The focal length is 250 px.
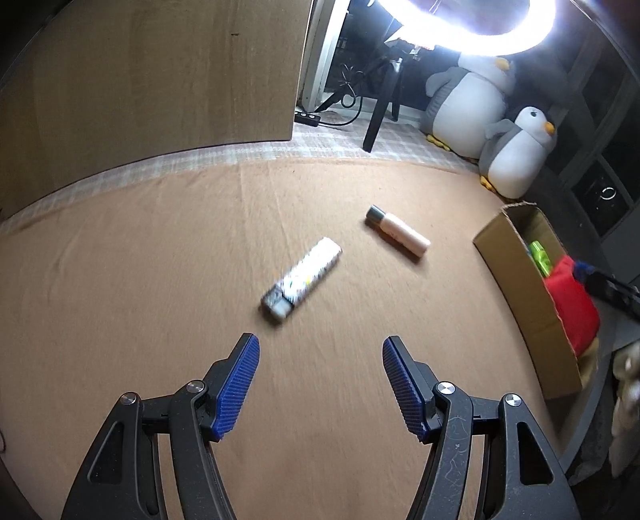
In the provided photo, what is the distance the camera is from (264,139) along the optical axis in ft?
1.042

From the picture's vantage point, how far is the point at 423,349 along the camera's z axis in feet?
0.695

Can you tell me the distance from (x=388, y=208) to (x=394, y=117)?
0.332m

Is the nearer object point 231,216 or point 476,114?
point 231,216

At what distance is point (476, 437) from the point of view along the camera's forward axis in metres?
0.173

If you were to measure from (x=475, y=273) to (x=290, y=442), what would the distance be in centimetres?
28.5

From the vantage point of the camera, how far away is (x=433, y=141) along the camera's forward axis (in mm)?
451

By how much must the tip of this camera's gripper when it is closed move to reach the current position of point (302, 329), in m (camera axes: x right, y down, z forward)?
(-0.015, 0.012, 0.069)

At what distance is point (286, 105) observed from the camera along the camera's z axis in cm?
28.2

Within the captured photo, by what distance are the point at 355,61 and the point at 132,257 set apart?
453 millimetres

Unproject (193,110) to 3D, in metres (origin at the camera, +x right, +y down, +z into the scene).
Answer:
(-0.170, -0.216, 0.245)

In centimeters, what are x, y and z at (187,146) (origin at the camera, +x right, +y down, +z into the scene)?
(-19.0, -17.9, 28.0)

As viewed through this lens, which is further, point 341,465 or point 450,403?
point 341,465

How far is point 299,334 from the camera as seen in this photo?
0.196 metres

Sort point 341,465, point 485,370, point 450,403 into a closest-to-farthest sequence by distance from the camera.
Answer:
point 450,403
point 341,465
point 485,370

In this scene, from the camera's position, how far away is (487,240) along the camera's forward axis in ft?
0.918

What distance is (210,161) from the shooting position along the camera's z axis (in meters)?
0.281

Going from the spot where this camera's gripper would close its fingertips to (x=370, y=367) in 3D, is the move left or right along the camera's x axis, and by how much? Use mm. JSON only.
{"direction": "right", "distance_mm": 42}

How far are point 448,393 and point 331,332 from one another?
139 millimetres

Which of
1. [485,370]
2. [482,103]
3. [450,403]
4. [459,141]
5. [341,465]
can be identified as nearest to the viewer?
[450,403]

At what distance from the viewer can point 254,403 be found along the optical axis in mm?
162

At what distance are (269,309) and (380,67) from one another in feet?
1.366

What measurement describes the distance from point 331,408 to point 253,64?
39.2 cm

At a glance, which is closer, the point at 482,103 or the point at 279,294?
the point at 279,294

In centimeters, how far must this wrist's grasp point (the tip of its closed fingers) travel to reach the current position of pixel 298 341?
6.9

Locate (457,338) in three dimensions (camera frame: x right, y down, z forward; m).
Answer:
(0.143, 0.069, 0.225)

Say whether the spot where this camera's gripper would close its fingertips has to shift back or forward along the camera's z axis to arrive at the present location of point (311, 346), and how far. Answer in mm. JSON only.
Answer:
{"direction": "forward", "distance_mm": 63}
